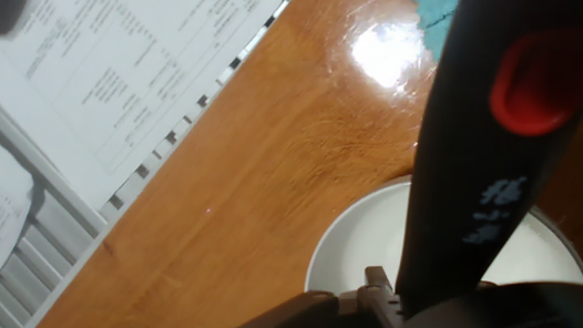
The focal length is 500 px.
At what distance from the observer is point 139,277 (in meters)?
0.495

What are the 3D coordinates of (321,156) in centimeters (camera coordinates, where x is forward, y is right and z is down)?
(40.4, 2.5, -0.6)

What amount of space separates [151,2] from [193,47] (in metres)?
0.051

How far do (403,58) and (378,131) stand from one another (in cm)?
5.8

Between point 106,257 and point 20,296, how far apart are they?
0.429 feet

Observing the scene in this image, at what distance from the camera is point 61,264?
526 mm

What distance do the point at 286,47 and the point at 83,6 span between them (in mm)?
190

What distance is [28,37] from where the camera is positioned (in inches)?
18.78

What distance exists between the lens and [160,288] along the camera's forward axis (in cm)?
48.9

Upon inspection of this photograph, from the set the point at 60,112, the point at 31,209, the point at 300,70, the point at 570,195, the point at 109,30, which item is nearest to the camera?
the point at 570,195

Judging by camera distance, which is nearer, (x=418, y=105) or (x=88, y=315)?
(x=418, y=105)

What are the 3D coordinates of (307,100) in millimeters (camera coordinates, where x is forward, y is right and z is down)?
(398, 13, -51)

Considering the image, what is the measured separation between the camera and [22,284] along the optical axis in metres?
0.551

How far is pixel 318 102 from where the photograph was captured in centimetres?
39.5

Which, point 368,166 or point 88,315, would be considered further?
point 88,315

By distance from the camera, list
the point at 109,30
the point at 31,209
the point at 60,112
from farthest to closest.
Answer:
1. the point at 31,209
2. the point at 60,112
3. the point at 109,30

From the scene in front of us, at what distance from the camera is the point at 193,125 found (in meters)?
0.438

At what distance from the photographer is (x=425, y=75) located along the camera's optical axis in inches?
14.28

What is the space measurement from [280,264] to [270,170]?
0.277ft

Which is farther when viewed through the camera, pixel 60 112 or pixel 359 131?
pixel 60 112

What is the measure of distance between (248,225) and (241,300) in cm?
7.4

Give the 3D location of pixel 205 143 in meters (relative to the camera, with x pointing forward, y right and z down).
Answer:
(0.438, -0.074, -0.018)

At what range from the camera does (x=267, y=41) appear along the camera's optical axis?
1.306ft
